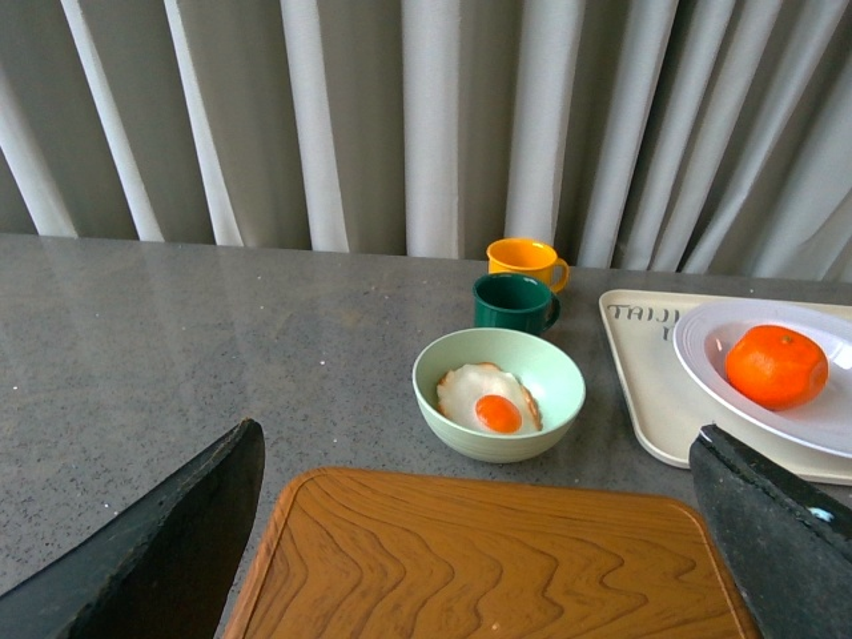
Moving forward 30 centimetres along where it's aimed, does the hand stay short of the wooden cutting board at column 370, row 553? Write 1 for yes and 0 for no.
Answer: 0
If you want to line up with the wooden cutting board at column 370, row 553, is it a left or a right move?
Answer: Left
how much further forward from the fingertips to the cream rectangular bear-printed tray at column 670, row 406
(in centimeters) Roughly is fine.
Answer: About 28 centimetres
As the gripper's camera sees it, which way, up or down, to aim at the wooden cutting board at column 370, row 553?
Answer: Down
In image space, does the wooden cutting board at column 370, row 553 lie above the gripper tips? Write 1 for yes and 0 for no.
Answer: 0
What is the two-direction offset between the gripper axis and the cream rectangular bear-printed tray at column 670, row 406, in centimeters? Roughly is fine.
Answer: Right 20 centimetres and down 22 centimetres
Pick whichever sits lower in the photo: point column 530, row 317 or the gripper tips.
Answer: The gripper tips
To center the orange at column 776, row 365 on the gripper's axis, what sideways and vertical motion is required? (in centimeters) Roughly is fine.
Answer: Right 27 centimetres and down 17 centimetres
